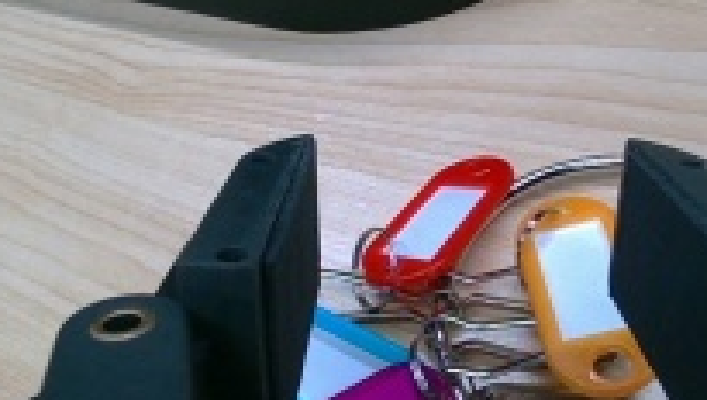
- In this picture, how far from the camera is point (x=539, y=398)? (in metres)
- That's 0.146 metres.
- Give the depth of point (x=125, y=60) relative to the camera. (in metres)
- Around 0.242 metres.
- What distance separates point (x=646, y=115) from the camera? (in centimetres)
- It's roughly 18.8 centimetres from the lens.
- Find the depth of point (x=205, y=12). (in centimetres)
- Maybe 25.0 centimetres.
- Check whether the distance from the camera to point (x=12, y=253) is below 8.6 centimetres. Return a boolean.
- False
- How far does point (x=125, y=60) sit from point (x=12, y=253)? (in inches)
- Close to 2.9 inches.
